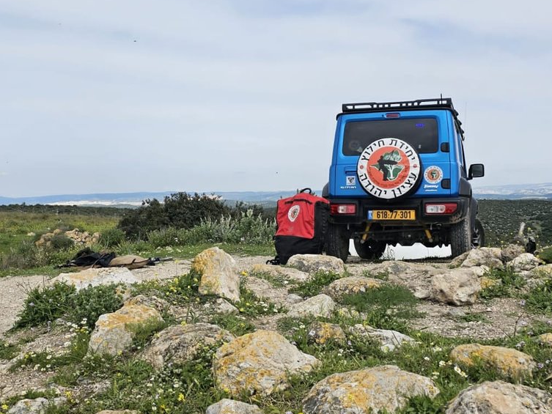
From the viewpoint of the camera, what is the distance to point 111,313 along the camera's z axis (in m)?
6.43

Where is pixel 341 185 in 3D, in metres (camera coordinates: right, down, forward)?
(1.26, -0.40, 10.81)

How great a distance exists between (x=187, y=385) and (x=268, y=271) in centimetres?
449

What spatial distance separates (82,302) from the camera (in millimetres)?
7026

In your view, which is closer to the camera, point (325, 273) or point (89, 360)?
point (89, 360)

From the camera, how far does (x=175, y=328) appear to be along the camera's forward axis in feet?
18.5

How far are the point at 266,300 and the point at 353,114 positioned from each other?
193 inches

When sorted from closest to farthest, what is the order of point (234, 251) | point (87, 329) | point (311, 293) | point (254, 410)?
point (254, 410) < point (87, 329) < point (311, 293) < point (234, 251)

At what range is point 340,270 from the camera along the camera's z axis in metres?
9.63

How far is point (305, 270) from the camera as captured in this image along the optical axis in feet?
31.9

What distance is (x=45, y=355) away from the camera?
5.71 m

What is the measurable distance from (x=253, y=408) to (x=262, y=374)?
44cm

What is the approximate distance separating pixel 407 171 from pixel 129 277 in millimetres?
5233

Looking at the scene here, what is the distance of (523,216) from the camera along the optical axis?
25.2 meters

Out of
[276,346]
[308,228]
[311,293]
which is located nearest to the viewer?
[276,346]

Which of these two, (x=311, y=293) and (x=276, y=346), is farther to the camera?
(x=311, y=293)

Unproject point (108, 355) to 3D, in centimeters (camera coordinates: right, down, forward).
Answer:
(-164, 145, 547)

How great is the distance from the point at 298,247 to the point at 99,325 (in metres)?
6.20

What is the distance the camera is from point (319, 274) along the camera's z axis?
873cm

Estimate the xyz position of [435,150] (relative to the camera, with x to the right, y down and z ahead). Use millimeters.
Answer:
(2970, -1047, 10541)

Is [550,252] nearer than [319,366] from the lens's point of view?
No

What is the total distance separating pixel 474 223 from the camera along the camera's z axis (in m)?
12.7

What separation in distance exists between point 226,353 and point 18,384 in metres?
2.01
